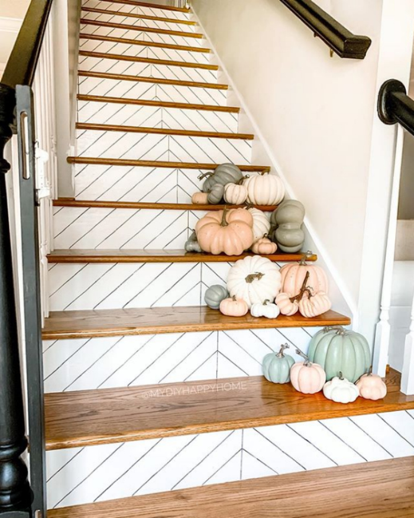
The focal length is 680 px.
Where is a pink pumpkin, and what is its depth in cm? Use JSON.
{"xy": [307, 376], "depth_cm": 199.9}
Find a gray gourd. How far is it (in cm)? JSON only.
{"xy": [288, 226], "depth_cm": 242.2}
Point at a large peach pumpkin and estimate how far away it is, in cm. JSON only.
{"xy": [225, 232], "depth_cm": 232.1}
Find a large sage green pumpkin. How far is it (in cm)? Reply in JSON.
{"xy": [340, 353], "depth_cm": 202.5}
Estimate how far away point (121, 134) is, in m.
2.792
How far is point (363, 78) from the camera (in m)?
2.161
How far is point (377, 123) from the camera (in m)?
2.099
